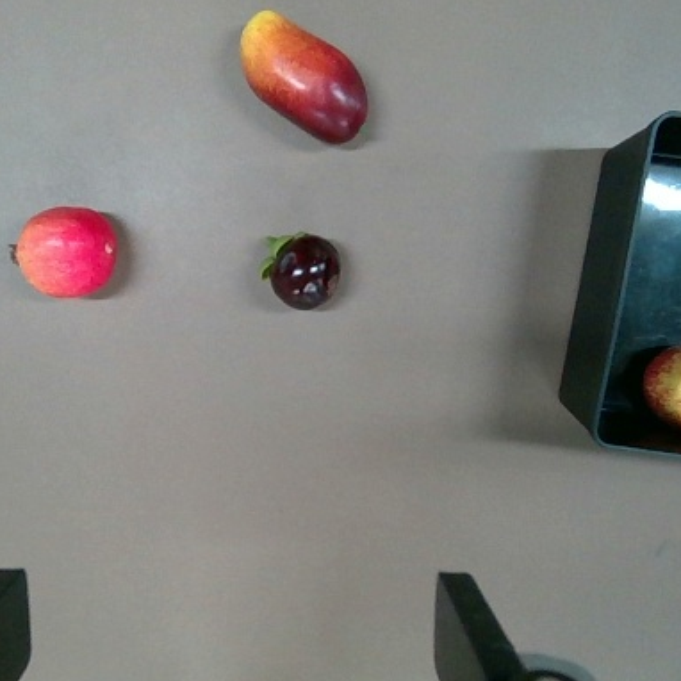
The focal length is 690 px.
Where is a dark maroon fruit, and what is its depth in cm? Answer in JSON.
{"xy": [302, 266], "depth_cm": 54.8}
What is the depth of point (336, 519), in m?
0.633
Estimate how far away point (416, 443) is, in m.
0.619
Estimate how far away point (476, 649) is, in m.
0.119
